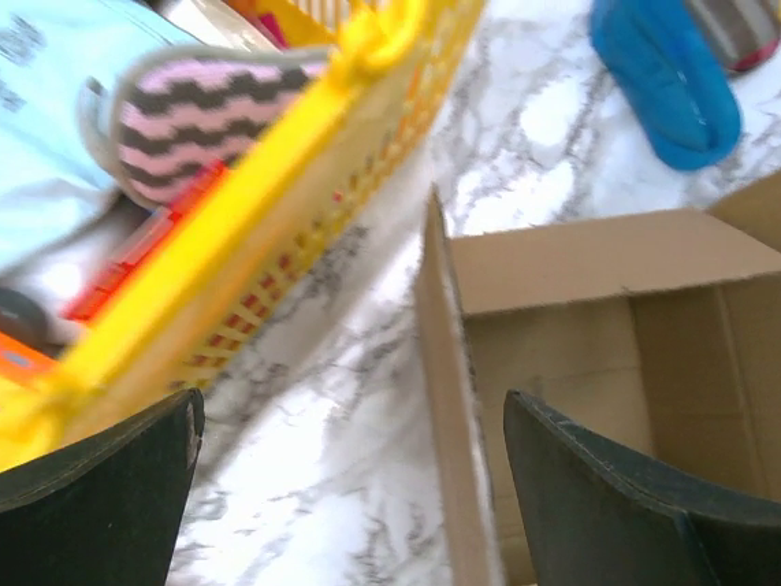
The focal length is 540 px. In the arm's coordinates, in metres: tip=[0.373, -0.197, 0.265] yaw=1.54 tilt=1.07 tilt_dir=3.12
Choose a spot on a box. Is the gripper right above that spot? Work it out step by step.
Box: pixel (658, 325)
Going straight down, the gripper lands at: (373, 426)
Gap right in the image ~ 0.193 m
Gap up in the image ~ 0.065 m
Image right, in the arm's axes = (cos(yaw), sin(yaw)) = (cos(1.54), sin(1.54)) = (0.031, 1.000)
Image up, in the arm's axes = (-sin(yaw), cos(yaw)) = (-1.000, 0.031)
Move = gap right * image right + gap up * image up = 0.193 * (0.031, 1.000) + 0.065 * (-1.000, 0.031) = (-0.059, 0.195) m
Goal = tip + move = (0.373, -0.197) + (-0.059, 0.195) = (0.314, -0.002) m
Distance to move = sqrt((-0.059)**2 + 0.195**2) = 0.204 m
Lined up (within 0.02 m)? 0.204 >= 0.02, so no
